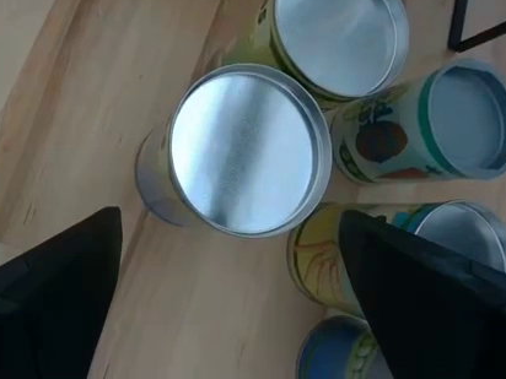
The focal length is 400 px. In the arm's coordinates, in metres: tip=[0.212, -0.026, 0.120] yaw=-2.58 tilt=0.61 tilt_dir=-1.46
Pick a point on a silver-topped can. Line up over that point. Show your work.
Silver-topped can: at (329, 31)
Going straight down, the gripper lands at: (155, 235)
Error right in the image ≈ 0.057 m
Error up in the image ≈ 0.086 m
Image right, in the arm's axes = (cos(yaw), sin(yaw)) = (cos(-2.58), sin(-2.58)) = (-0.846, -0.533)
Image up, in the arm's axes = (-sin(yaw), cos(yaw)) = (0.533, -0.846)
Move = error right × image right + error up × image up = 0.057 × (-0.846, -0.533) + 0.086 × (0.533, -0.846) = (-0.002, -0.103) m
Target = tip + move = (0.212, -0.026) + (-0.002, -0.103) = (0.210, -0.129) m
Length of the move = √((-0.002)² + (-0.103)²) = 0.103 m
Lined up already (within 0.02 m)? 0.103 ≥ 0.02, so no
